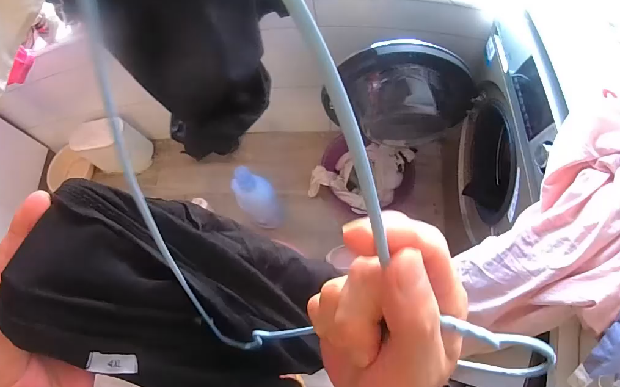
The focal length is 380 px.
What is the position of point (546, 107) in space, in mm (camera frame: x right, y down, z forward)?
(461, -192, 611)

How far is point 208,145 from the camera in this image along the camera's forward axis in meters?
0.533

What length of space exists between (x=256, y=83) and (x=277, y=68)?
3.009 ft

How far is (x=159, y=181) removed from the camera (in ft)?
4.886

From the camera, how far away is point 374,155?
1324 millimetres

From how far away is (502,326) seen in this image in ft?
2.059

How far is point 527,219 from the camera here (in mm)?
596

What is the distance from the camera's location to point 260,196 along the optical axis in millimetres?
1132

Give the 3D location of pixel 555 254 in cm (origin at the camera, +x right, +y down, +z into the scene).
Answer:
(39.2, 6.7, 49.5)

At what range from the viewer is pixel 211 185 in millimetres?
1528

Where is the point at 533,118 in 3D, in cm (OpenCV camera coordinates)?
(45.5, -17.5, 65.4)

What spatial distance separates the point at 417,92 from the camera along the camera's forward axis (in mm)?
947

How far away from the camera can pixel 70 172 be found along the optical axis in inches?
60.60
